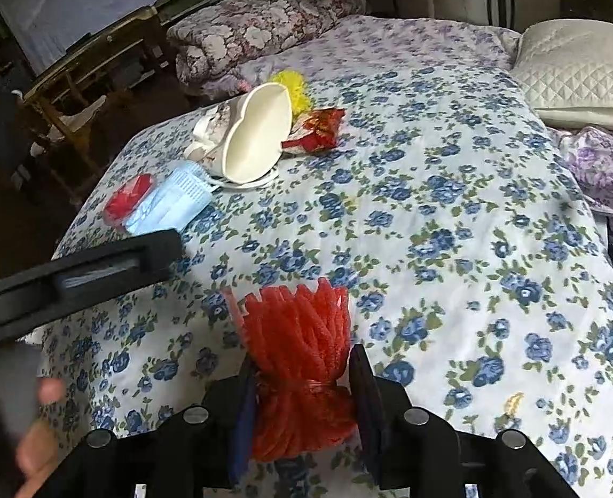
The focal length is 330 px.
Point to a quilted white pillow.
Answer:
(598, 79)

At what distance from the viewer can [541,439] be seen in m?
0.09

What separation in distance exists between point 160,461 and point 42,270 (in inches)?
2.98

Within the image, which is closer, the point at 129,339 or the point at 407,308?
the point at 407,308

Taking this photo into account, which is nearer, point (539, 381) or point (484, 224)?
point (539, 381)

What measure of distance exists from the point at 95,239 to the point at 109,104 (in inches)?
50.32

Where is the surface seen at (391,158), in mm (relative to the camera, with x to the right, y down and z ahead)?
(60, -65, 222)

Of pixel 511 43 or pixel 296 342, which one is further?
pixel 511 43

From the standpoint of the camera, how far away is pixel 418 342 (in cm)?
13.7

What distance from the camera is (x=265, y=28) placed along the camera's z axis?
1028 mm

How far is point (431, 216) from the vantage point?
0.585ft

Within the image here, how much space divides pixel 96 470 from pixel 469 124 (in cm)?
28.9

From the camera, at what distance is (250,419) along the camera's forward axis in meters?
0.09

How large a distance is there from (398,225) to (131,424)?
0.19 meters

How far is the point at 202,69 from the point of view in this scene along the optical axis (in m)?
1.03

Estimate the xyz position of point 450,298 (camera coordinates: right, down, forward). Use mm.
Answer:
(69, 23, 145)

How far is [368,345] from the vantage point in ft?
0.47

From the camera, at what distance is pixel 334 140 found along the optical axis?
0.23 meters
